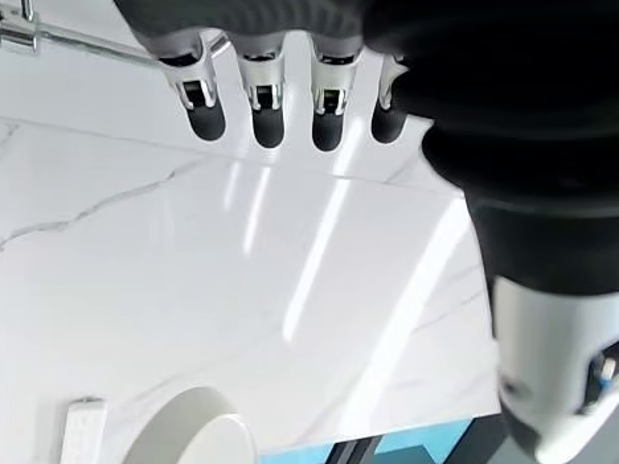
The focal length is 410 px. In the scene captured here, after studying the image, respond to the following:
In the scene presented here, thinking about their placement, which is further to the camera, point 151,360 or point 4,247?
point 151,360

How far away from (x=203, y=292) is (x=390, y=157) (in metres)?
0.427

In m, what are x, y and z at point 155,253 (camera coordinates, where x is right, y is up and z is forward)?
(-0.258, -0.036, 0.711)

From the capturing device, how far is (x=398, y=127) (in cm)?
19.4

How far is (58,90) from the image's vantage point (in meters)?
0.544

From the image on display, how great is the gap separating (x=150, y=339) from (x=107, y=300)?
4.71 inches

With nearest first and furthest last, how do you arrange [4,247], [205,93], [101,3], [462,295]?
1. [205,93]
2. [101,3]
3. [4,247]
4. [462,295]

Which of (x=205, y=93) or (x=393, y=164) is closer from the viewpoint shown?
(x=205, y=93)

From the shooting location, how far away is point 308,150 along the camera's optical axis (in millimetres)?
678

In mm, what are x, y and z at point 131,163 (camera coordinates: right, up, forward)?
(-260, 101, 621)

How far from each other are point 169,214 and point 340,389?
0.659 m

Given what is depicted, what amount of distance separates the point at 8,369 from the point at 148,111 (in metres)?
0.524

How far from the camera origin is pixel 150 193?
65.4cm

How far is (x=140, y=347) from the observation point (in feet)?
2.655

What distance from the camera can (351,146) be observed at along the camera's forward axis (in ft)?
2.289

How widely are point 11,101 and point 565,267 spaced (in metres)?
0.649

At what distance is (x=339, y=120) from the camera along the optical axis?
0.183 metres

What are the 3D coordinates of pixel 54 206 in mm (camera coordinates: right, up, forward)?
(-368, 37, 621)

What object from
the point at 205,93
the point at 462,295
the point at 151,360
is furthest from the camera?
the point at 462,295

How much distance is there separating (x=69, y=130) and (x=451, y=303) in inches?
34.70

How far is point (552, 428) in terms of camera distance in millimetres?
93

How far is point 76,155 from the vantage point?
1.945ft

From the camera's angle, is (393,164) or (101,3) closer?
(101,3)
